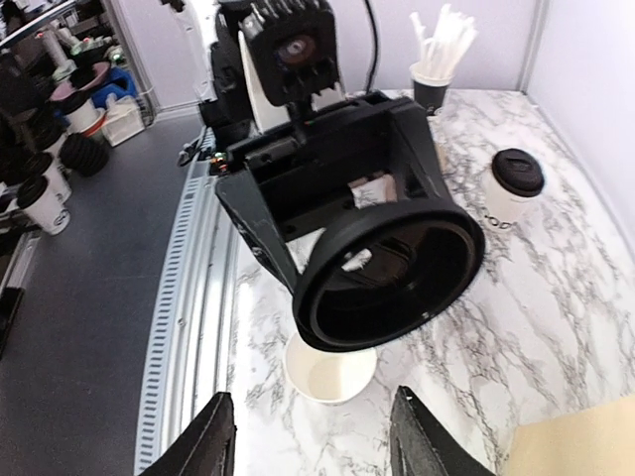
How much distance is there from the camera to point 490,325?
411 mm

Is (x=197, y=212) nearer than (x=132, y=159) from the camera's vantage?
Yes

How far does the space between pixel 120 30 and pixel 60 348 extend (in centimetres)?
70.6

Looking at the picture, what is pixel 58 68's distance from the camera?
37.59 inches

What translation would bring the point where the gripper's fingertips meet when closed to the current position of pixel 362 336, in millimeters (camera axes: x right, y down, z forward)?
(23, -6, 57)

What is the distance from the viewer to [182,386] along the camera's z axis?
0.41m

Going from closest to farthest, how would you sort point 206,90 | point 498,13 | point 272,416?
point 272,416 → point 206,90 → point 498,13

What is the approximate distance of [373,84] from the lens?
813mm

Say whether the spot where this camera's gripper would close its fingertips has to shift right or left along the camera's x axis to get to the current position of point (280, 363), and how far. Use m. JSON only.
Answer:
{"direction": "left", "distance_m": 0.039}

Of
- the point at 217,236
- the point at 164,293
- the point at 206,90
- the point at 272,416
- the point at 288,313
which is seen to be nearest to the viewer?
the point at 272,416

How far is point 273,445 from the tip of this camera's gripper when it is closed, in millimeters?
328

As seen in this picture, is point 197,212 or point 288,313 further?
point 197,212

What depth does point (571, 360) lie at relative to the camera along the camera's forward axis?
1.177 feet

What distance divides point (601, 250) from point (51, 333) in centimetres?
98.0

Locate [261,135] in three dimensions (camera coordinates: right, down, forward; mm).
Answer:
(-27, -55, 183)

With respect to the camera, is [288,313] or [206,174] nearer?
[288,313]

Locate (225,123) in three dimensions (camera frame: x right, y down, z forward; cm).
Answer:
(-16.7, -22.4, 64.5)

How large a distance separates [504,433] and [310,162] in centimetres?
39.5

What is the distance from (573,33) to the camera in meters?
0.52

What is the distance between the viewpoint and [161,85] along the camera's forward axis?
0.78 metres

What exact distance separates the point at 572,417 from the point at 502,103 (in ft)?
2.46

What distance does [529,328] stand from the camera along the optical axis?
0.40 metres

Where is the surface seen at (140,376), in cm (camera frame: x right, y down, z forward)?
(-23.9, 19.9, 41.6)

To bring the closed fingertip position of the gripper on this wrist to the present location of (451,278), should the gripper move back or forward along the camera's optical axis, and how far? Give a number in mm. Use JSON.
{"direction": "forward", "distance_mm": 51}

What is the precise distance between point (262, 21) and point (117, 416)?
497 mm

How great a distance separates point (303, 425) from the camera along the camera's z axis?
0.36m

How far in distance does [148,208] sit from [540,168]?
67.7 cm
